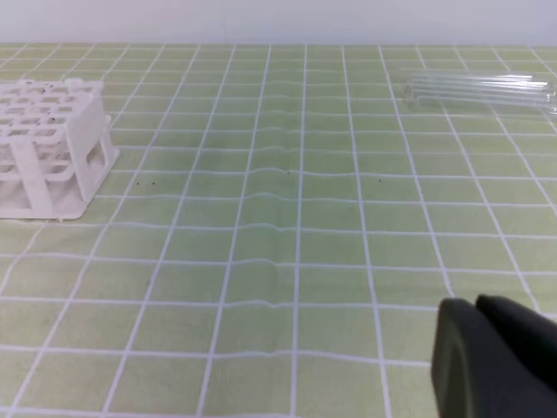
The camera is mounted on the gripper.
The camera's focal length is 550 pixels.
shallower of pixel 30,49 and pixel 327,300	pixel 327,300
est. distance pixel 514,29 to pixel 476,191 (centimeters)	39.8
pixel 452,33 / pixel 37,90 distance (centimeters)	53.5
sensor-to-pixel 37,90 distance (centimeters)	44.6
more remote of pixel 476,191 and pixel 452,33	pixel 452,33
